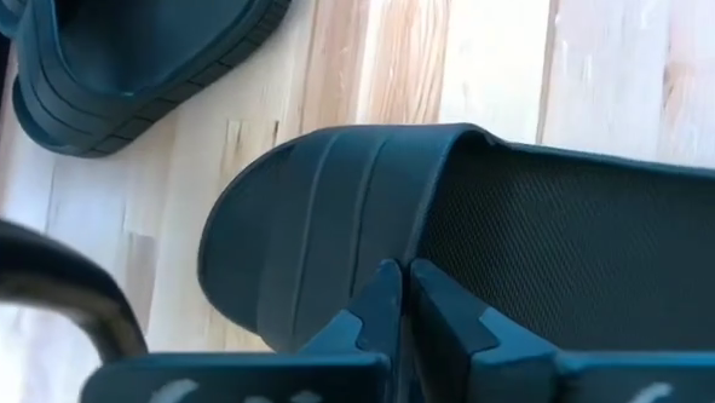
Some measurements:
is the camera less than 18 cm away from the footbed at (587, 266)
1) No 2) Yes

2) Yes

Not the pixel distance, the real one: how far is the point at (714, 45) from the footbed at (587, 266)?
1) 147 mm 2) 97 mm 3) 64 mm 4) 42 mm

2) 97 mm

